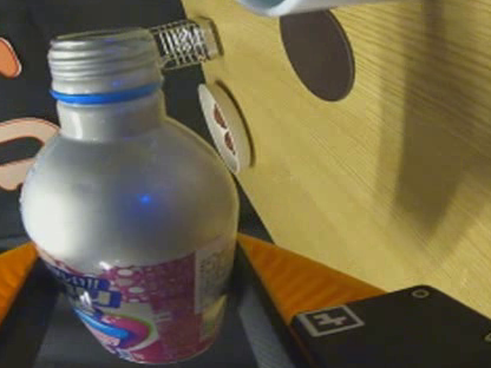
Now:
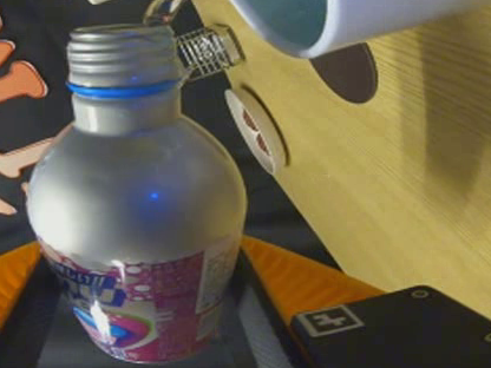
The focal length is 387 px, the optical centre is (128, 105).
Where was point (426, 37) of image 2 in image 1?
[411, 31]
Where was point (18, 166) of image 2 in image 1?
out of view
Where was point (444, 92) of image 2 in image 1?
[423, 91]
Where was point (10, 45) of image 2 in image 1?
out of view
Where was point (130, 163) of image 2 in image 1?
moved
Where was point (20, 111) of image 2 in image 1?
out of view
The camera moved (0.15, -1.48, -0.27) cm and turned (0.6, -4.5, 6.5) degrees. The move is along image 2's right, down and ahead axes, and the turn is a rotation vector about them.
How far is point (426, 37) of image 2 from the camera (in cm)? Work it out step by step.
Match in image 1: (411, 31)
Lens distortion: too large to triangulate
Depth ≈ 12.7 cm
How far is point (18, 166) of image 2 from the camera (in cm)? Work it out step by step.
Match in image 1: out of view, so can't triangulate
Depth ≈ 99.1 cm
